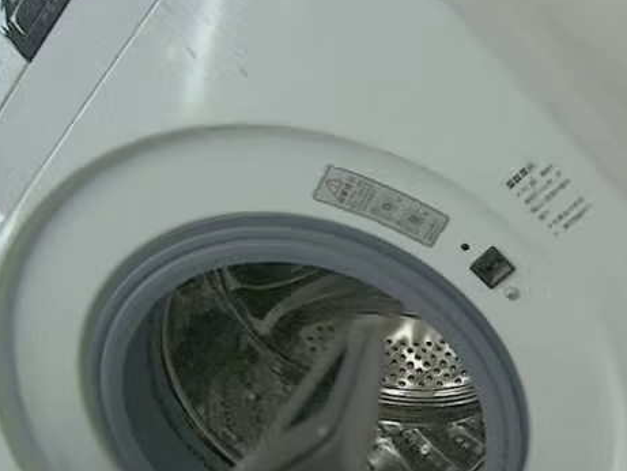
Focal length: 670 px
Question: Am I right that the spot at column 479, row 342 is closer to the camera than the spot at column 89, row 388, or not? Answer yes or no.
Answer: Yes.

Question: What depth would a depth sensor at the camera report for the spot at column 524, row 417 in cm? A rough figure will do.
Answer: Approximately 48 cm.

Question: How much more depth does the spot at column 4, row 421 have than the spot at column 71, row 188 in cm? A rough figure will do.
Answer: Approximately 10 cm.

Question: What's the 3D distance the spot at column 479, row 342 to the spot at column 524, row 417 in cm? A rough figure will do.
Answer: Approximately 7 cm.

